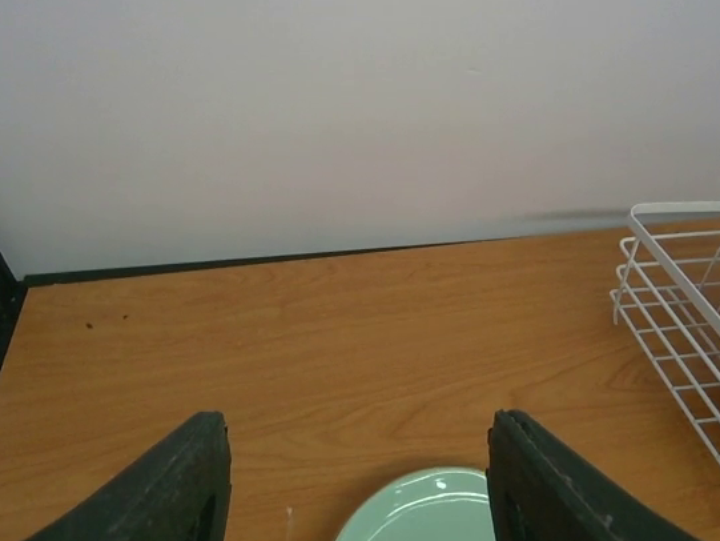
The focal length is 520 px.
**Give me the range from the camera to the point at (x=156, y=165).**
about 46.5 centimeters

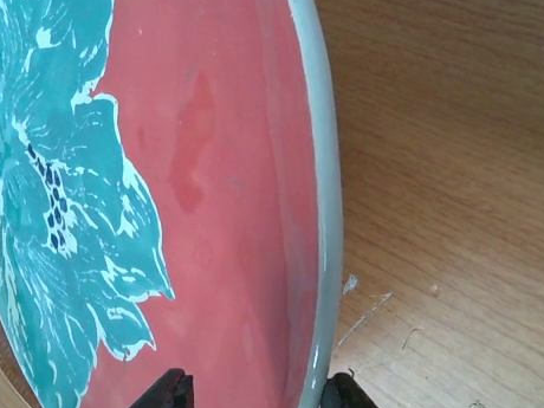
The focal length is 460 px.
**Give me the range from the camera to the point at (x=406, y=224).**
about 14.8 centimeters

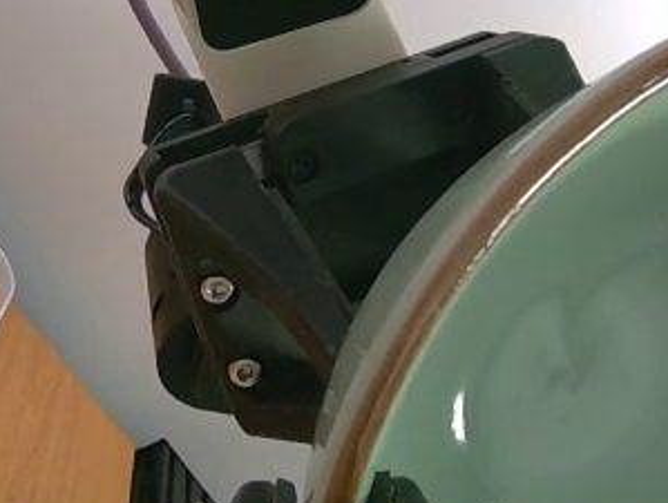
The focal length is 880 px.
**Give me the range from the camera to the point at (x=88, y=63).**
about 68.5 centimeters

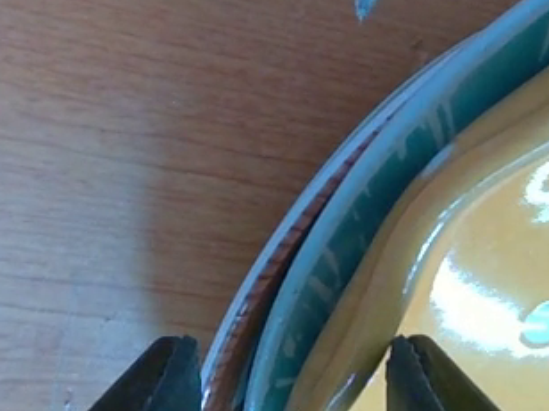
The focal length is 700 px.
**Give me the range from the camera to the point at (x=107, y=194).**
about 15.1 centimeters

